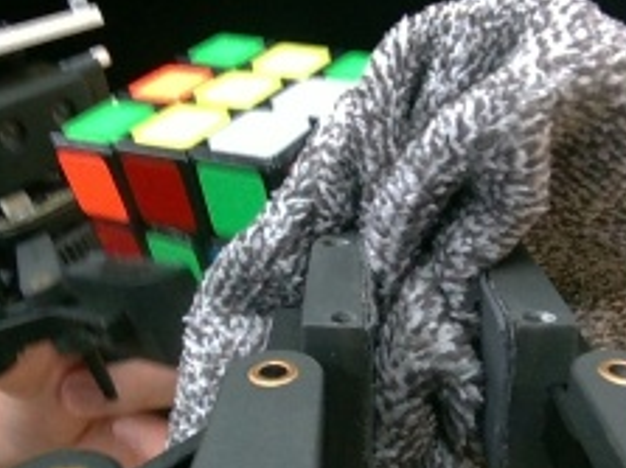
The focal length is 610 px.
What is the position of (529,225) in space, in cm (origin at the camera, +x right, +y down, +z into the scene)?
(2.9, -0.1, 8.1)

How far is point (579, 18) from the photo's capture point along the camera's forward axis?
0.08 metres

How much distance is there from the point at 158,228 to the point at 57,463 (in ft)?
0.21

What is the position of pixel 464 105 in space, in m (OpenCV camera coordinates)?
(0.020, -0.017, 0.077)

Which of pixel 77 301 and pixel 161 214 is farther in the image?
pixel 77 301

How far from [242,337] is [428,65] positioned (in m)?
0.05

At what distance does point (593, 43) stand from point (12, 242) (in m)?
0.17

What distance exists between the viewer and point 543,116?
73 mm

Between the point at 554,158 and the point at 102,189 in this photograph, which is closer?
the point at 554,158

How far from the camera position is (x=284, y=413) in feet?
0.20

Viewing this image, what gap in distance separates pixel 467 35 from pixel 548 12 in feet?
0.04

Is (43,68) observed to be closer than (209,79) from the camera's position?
No

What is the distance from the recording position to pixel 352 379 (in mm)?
74

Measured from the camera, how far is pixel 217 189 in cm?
10.8

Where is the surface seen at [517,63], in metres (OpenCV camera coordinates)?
(0.026, -0.022, 0.076)

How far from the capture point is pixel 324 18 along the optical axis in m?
1.09

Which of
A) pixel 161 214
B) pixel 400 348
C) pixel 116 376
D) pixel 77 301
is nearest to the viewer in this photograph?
pixel 400 348

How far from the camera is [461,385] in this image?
0.08 meters

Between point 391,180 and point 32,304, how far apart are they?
10.4cm

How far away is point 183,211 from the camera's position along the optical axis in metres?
0.12

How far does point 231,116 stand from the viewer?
117 millimetres

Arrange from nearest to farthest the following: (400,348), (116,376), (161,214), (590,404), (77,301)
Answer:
(590,404) → (400,348) → (161,214) → (77,301) → (116,376)

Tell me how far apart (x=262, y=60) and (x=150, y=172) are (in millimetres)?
44
